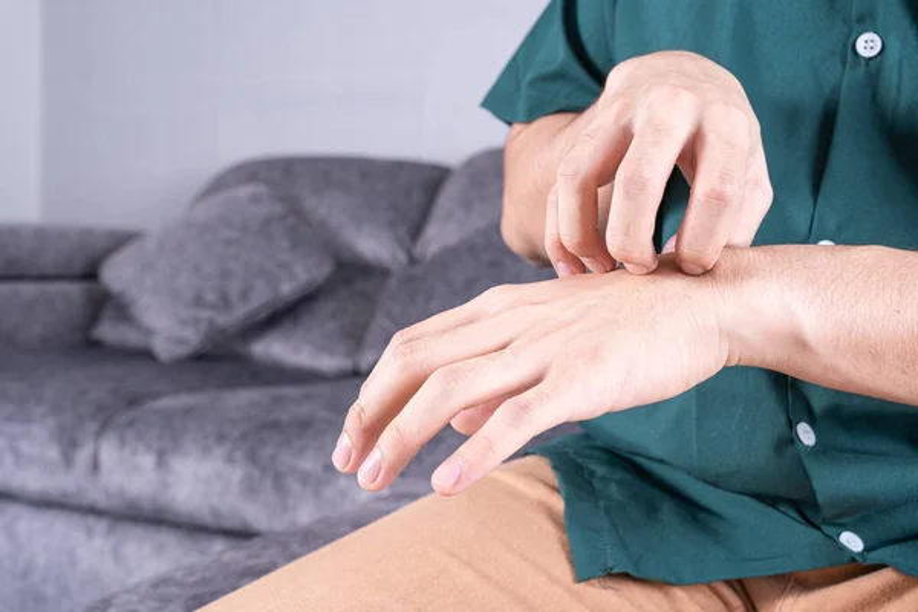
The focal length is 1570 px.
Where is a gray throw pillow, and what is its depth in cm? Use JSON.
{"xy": [352, 201], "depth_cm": 265.5}
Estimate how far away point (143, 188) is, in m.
3.458
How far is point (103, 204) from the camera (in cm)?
356.1
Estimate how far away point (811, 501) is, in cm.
102.8
